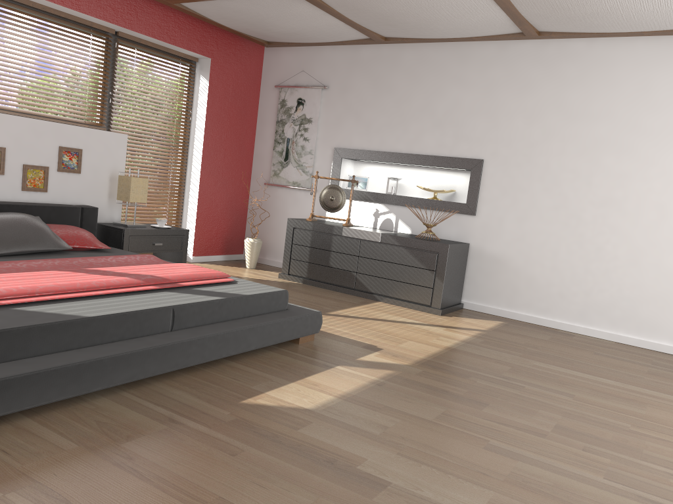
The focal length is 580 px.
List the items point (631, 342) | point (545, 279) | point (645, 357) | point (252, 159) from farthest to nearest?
1. point (252, 159)
2. point (545, 279)
3. point (631, 342)
4. point (645, 357)

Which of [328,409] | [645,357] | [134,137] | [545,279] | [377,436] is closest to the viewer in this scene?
[377,436]

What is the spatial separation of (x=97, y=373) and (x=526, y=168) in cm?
397

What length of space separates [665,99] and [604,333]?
1892mm

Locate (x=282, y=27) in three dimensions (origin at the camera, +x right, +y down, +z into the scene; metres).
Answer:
(-0.48, -2.01, 5.20)

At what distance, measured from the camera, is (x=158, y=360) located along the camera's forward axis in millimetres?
2549

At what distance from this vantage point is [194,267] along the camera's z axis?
3.67 meters

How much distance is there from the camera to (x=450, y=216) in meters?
5.44

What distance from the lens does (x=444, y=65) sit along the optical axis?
542 centimetres

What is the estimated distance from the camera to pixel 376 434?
2.34 metres

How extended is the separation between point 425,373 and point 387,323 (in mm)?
1162

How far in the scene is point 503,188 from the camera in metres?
5.17

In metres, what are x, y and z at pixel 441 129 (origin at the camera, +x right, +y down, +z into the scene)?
(0.99, -1.15, 5.46)

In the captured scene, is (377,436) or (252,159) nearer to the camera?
(377,436)

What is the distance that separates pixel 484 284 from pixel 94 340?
369 cm

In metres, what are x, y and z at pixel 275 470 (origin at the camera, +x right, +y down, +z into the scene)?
(-0.20, 0.73, 1.95)

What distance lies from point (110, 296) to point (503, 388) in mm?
2089

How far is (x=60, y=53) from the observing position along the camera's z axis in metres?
4.76

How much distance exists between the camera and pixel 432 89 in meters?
5.50

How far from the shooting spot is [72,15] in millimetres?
4779

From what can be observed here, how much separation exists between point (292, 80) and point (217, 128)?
99 cm

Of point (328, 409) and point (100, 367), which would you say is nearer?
point (100, 367)

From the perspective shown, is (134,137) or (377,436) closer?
(377,436)
